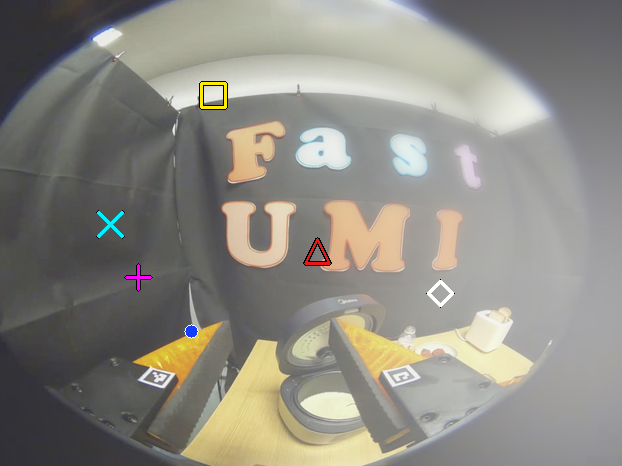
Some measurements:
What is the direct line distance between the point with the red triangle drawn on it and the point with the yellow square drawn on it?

112.2 centimetres

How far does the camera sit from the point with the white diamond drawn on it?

83.0 centimetres

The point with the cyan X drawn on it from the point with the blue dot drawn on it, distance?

72.7 centimetres

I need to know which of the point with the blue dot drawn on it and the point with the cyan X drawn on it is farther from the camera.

the point with the blue dot drawn on it

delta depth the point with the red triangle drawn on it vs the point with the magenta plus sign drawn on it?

30.5 centimetres

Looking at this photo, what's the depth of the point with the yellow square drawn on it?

83.1 centimetres

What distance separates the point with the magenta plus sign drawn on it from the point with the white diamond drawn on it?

128.6 centimetres

